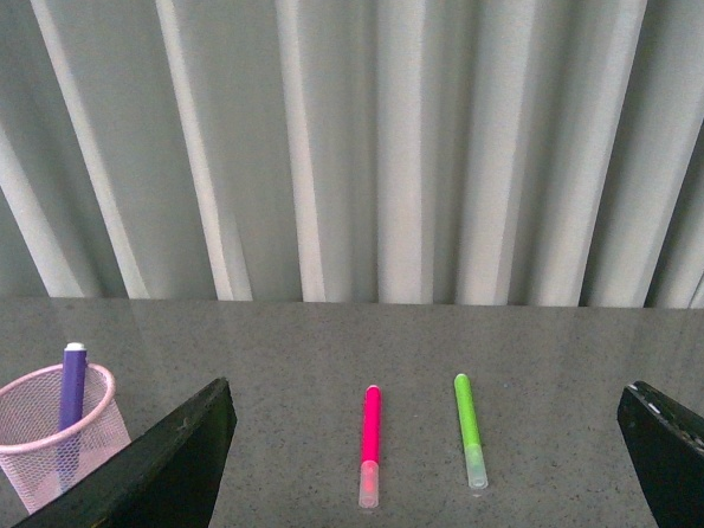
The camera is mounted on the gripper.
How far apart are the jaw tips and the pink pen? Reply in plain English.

I estimate 36.8 cm.

